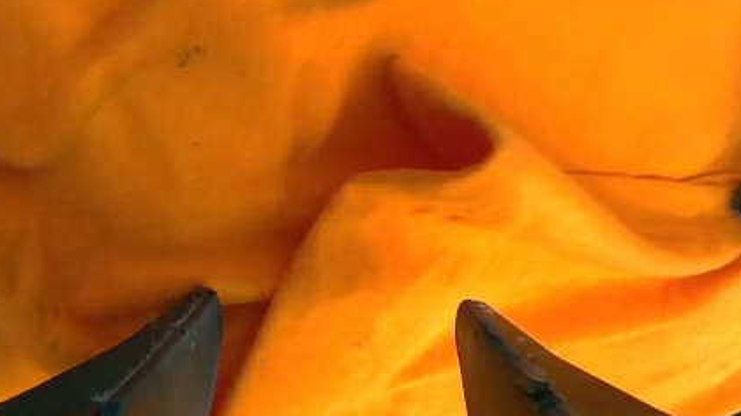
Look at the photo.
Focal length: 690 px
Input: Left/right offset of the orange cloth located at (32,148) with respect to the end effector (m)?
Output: 0.052 metres left.
